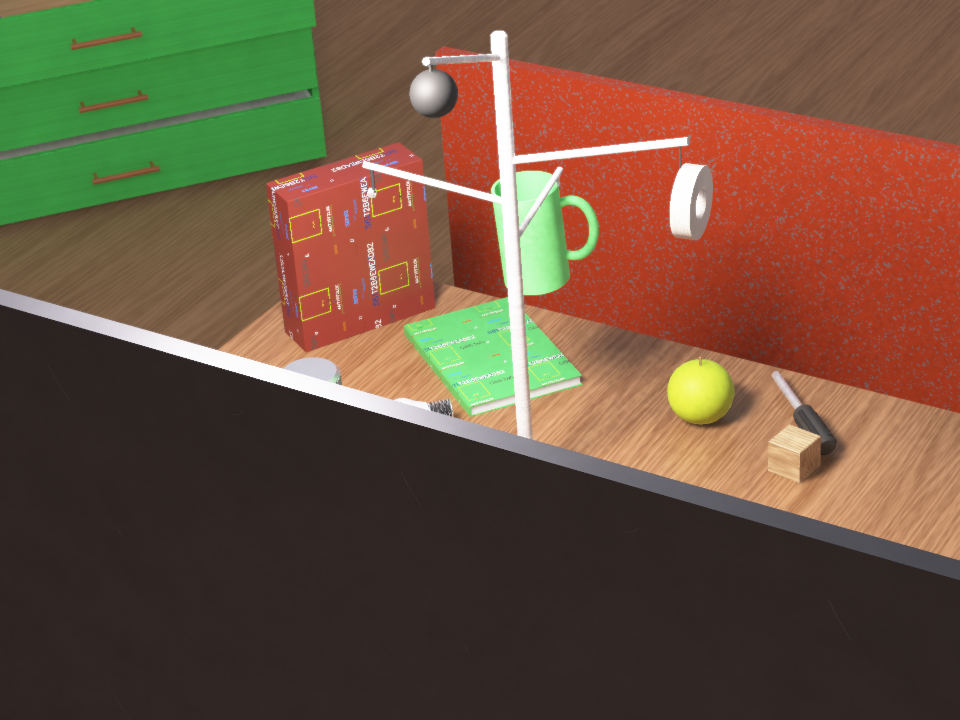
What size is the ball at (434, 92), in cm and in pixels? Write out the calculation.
Physical span ≈ 4.2 cm
Endpoints: (434, 69), (434, 117)
Span in pixels = 117 - 69 = 48 px
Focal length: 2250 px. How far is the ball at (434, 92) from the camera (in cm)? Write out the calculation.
Distance = focal length · physical span / span in pixels = 2250 · 4.2 / 48 = 196.9 cm
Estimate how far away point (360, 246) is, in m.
2.61
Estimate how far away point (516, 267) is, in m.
2.23
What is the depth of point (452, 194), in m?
3.05
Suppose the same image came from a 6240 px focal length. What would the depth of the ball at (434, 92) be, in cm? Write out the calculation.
Distance = focal length · physical span / span in pixels = 6240 · 4.2 / 48 = 546.0 cm
